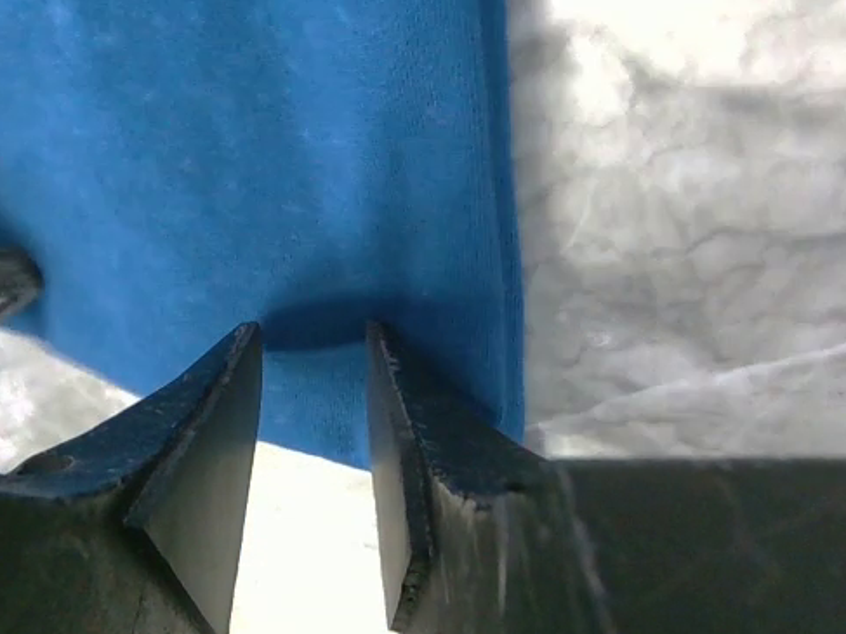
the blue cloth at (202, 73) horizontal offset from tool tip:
2.2 cm left
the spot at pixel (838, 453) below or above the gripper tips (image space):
below
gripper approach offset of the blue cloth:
3.2 cm
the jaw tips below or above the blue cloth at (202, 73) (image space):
below
